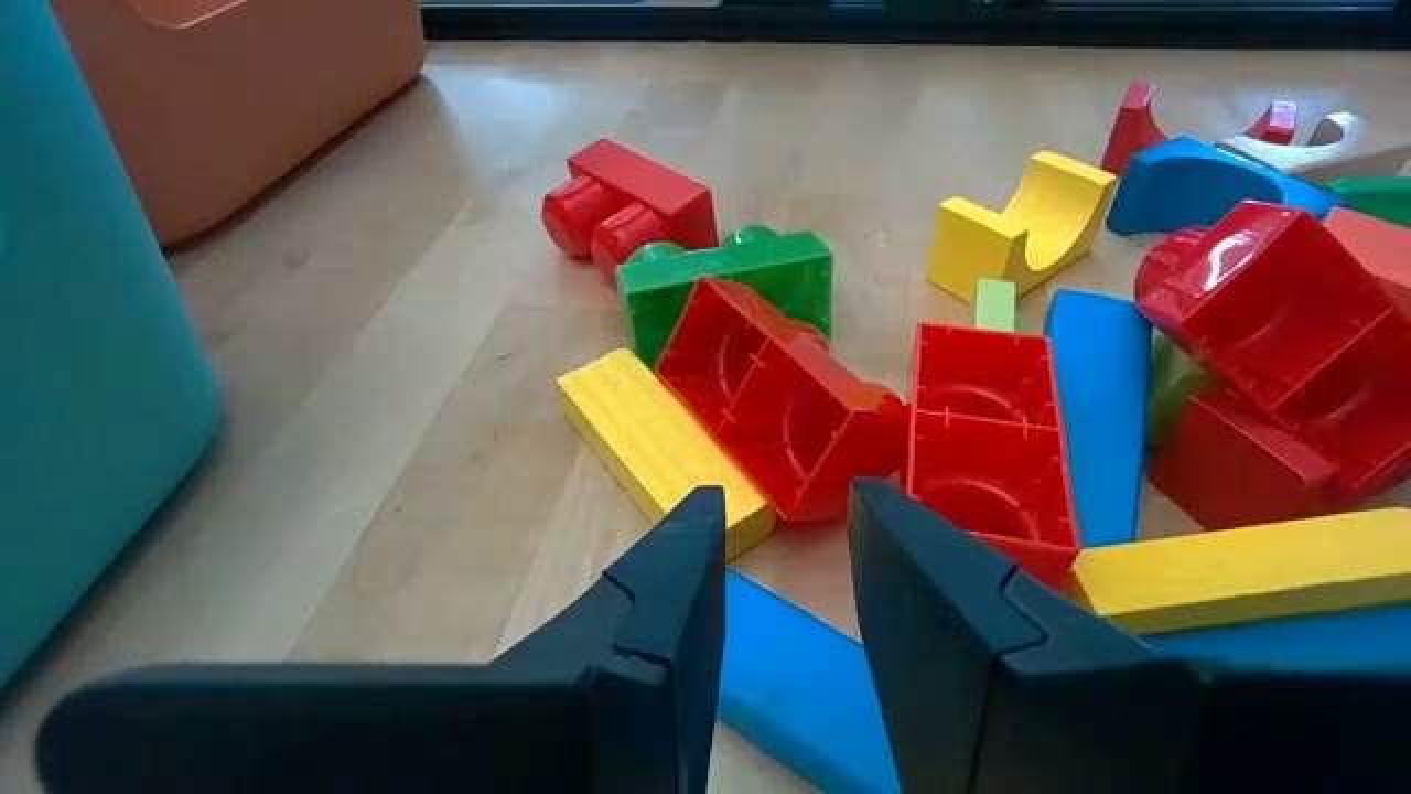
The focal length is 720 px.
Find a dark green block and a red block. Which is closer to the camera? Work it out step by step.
Dark green block: at (781, 263), depth ≈ 20.8 cm
Red block: at (805, 422), depth ≈ 16.8 cm
Depths: 16.8 < 20.8
Closer: red block
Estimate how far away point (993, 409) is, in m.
0.168
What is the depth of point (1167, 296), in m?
0.156
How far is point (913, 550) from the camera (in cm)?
8.0
